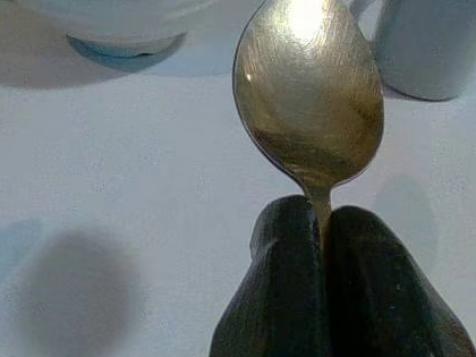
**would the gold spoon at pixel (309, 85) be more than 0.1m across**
No.

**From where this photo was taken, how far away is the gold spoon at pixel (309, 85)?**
About 0.116m.

